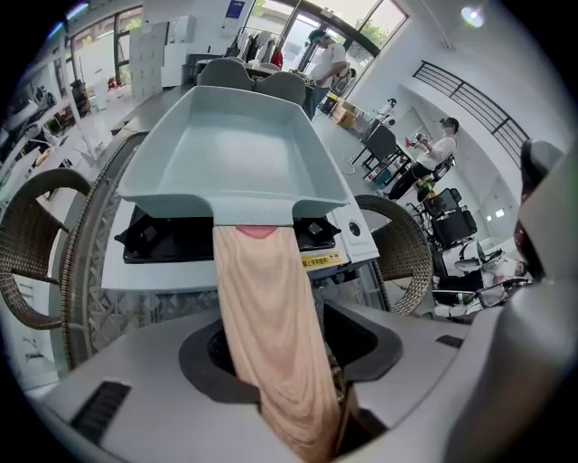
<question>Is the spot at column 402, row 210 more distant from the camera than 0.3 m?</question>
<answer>yes</answer>
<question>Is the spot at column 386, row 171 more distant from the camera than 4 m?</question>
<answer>no</answer>
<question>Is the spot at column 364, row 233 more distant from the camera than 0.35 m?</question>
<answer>no</answer>
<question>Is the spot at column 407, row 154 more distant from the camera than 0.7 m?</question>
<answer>yes</answer>
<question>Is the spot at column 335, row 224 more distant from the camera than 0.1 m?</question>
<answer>yes</answer>
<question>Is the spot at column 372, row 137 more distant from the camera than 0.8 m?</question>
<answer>yes</answer>
